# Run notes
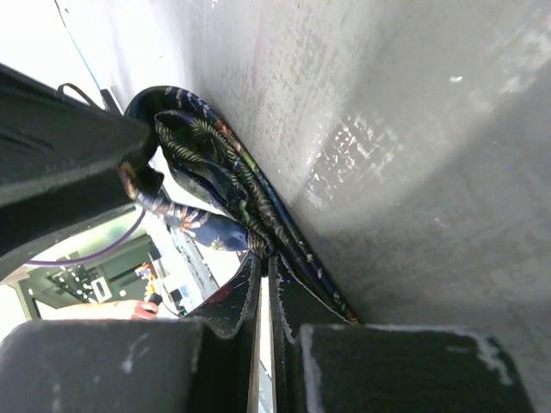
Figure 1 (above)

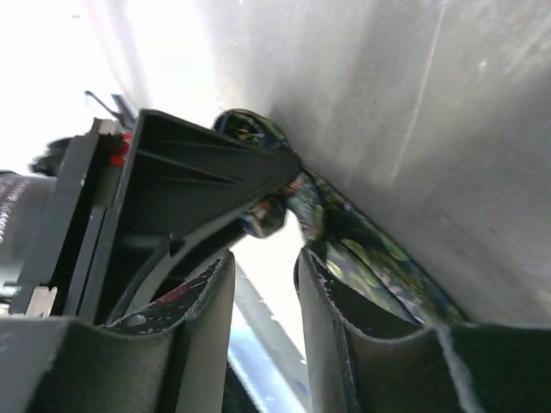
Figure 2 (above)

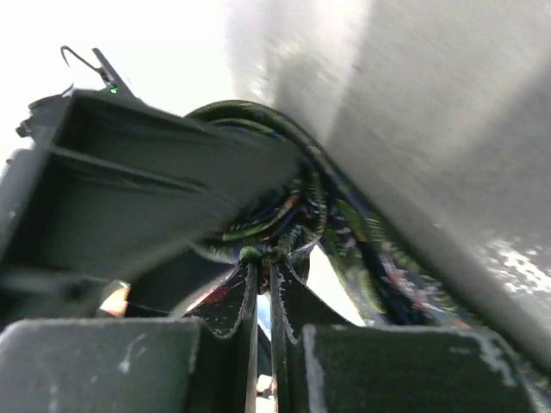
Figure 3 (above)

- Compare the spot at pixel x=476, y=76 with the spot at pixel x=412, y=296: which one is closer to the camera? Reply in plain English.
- The nearer one is the spot at pixel x=476, y=76.
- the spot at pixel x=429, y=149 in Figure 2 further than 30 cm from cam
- No.
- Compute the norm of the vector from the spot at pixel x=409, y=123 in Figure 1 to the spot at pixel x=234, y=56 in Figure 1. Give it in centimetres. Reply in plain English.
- The distance is about 7.1 cm.
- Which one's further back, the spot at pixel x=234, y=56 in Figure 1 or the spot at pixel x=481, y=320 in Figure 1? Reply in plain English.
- The spot at pixel x=234, y=56 in Figure 1 is the farther one.
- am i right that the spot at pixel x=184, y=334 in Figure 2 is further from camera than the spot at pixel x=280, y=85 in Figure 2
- No.
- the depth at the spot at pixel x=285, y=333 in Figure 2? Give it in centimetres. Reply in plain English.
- Roughly 35.0 cm from the viewpoint.
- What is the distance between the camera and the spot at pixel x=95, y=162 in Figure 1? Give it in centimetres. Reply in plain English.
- About 12.3 cm.
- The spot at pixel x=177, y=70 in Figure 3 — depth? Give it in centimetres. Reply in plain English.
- 21.9 cm, roughly.
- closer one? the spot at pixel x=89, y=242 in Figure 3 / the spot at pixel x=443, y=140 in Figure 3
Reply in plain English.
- the spot at pixel x=443, y=140 in Figure 3
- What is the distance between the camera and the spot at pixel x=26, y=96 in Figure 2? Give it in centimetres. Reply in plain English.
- That's 66.7 cm.
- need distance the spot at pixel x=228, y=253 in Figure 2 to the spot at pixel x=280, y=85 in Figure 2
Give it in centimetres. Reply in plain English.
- The distance is about 8.6 cm.
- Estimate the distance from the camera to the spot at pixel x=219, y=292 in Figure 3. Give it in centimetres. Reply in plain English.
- Maybe 9.4 cm.
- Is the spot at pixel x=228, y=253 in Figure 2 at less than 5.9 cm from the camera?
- No.
